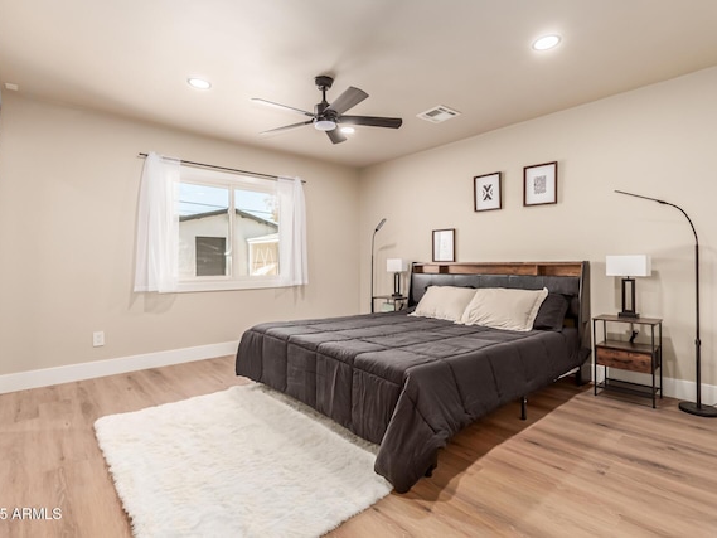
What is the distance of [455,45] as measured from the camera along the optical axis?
105 inches

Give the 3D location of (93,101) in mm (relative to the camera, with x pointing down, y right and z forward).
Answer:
(-1593, -2504, 3693)

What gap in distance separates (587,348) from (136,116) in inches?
202

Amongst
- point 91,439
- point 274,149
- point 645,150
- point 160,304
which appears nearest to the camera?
point 91,439

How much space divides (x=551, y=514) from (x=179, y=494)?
1758 mm

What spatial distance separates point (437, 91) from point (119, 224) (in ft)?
11.5

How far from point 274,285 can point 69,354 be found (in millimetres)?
2259

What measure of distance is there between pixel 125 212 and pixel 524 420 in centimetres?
432

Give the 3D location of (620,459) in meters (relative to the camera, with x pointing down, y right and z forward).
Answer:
(1.11, 1.53, 2.11)

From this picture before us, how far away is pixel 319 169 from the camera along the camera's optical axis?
5.69 metres

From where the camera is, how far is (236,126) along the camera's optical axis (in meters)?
4.27

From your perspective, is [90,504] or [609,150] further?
[609,150]

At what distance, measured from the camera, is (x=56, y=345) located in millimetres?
3747

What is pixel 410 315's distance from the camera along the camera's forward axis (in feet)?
13.6

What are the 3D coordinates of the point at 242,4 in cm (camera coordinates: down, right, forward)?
(-158, -69, 228)

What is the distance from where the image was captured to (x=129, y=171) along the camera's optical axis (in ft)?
13.6

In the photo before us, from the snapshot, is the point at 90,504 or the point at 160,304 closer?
the point at 90,504

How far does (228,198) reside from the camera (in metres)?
4.92

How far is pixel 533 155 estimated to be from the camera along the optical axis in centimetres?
396

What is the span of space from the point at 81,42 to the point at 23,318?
2496mm

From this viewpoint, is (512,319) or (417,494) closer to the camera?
(417,494)

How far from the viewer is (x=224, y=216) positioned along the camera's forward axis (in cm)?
491

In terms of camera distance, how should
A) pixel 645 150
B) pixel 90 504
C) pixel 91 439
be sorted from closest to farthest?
pixel 90 504, pixel 91 439, pixel 645 150
